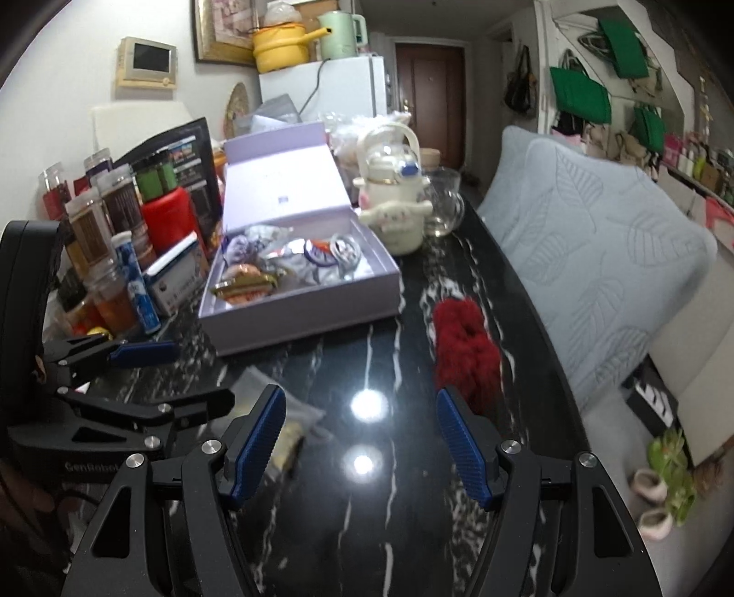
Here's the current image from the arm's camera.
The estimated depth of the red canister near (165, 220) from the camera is 0.370 m.
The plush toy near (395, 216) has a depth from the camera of 0.363 m.
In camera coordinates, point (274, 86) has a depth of 0.874 m.
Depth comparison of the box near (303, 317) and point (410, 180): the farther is point (410, 180).
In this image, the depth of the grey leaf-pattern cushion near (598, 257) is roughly 0.322 m.
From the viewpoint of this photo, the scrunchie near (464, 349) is 0.202 m away.
